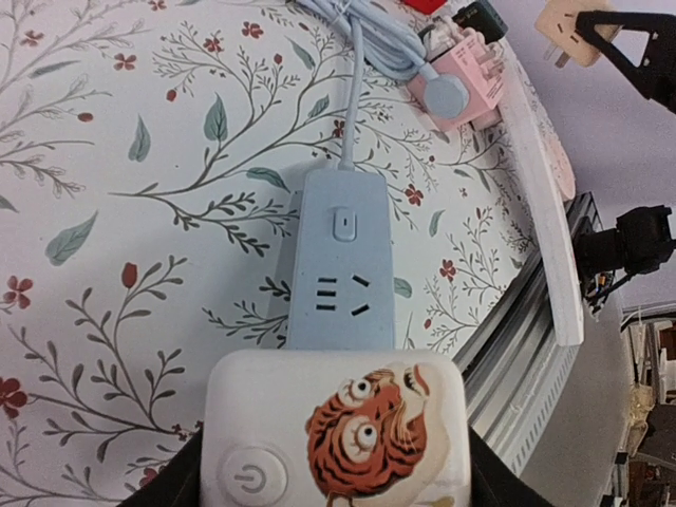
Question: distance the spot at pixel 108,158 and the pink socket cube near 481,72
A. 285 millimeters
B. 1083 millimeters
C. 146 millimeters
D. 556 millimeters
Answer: A

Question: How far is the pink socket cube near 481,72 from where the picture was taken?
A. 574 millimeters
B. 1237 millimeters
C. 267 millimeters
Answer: C

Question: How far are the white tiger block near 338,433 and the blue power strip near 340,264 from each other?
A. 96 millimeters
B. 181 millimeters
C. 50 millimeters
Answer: A

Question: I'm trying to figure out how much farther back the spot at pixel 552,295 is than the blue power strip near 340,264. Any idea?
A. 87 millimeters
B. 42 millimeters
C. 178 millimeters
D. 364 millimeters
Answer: C

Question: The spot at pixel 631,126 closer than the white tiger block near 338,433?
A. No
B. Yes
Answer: A

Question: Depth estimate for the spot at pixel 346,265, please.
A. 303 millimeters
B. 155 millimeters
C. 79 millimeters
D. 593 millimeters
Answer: B

